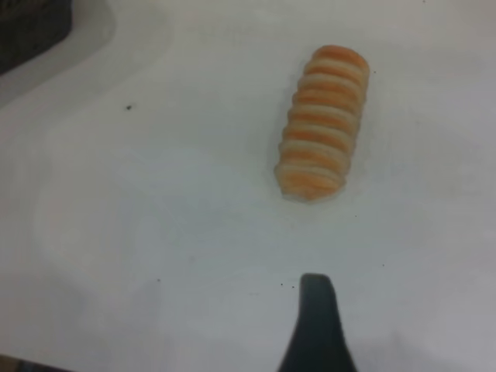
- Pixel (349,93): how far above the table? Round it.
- 0.04 metres
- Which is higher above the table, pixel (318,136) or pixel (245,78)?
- Pixel (318,136)
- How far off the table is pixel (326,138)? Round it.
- 0.05 metres
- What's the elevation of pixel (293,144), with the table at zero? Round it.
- 0.04 metres
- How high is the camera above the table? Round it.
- 0.41 metres
